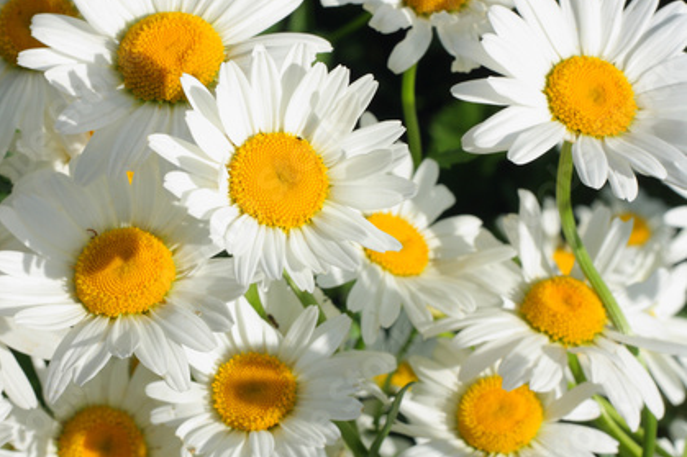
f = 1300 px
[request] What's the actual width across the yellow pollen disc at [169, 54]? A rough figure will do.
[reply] Approximately 20 millimeters
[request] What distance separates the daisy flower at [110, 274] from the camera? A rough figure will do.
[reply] Approximately 237 millimeters
